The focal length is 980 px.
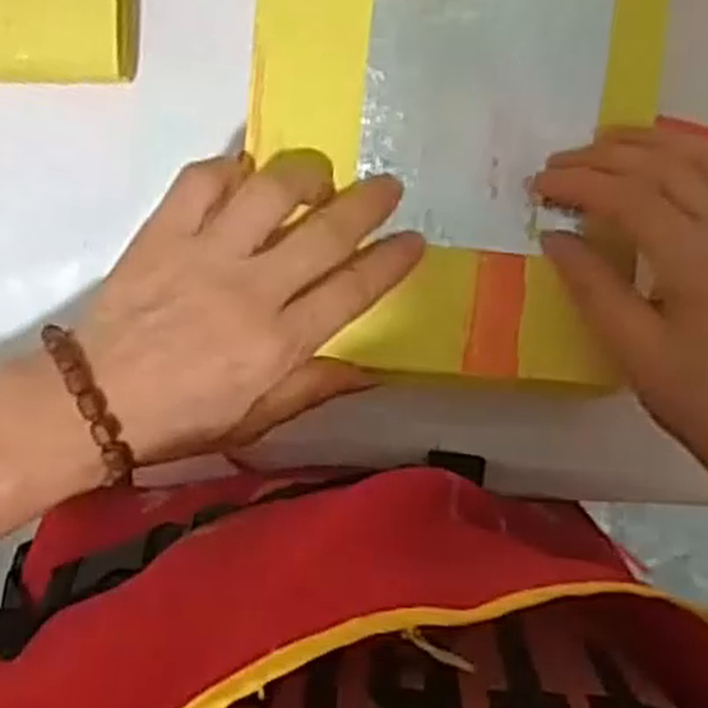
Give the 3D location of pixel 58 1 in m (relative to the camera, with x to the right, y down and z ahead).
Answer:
(-0.120, -0.143, 0.395)

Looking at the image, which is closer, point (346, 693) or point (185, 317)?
point (346, 693)

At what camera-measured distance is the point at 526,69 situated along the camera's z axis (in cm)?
36.9

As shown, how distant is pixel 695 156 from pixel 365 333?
0.450 ft

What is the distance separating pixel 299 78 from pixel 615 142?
0.401 feet

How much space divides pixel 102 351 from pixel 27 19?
160 mm

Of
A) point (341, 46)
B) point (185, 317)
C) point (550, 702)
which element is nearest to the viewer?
point (550, 702)

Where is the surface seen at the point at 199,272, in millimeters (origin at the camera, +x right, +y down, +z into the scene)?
(-52, -28, 331)

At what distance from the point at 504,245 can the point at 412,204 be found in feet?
0.13

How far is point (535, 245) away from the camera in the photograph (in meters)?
0.38

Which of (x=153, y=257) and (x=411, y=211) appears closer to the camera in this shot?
(x=153, y=257)

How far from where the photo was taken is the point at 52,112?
45.7 centimetres

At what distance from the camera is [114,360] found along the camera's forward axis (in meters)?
0.33

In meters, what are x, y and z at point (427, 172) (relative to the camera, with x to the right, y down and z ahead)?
(0.029, -0.070, 0.377)

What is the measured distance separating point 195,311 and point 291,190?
0.05m

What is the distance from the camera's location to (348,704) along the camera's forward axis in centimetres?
21.2

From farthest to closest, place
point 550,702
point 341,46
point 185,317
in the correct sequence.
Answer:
point 341,46
point 185,317
point 550,702

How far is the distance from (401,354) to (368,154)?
78 millimetres

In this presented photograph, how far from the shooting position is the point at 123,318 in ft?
1.09

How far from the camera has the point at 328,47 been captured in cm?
36.7

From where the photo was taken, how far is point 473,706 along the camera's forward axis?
0.21 metres

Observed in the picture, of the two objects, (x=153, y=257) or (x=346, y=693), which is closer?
(x=346, y=693)

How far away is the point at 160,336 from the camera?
0.33m
